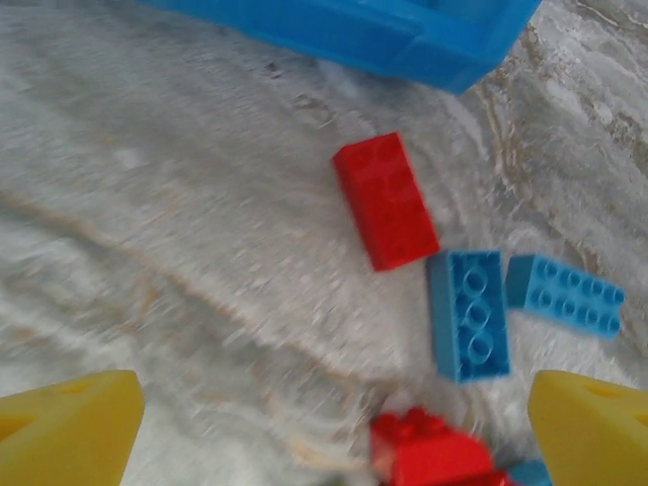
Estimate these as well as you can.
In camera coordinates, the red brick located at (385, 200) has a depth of 19.2 cm.
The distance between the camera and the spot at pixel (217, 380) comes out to 18.0 cm.
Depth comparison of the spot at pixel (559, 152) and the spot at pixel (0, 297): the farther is the spot at pixel (559, 152).
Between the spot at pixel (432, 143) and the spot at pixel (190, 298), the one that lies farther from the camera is the spot at pixel (432, 143).
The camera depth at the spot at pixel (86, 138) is 17.6 cm.
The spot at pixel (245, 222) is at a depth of 19.2 cm.
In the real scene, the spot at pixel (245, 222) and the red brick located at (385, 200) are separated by 6.8 cm, point to point.
